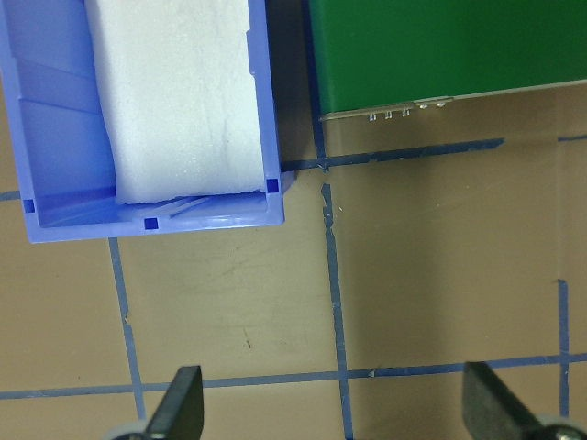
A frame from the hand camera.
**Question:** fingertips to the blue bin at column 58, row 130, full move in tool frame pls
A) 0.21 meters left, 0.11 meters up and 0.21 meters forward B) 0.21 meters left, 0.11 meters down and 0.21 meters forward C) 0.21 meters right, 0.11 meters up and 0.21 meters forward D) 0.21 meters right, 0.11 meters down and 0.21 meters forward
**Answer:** A)

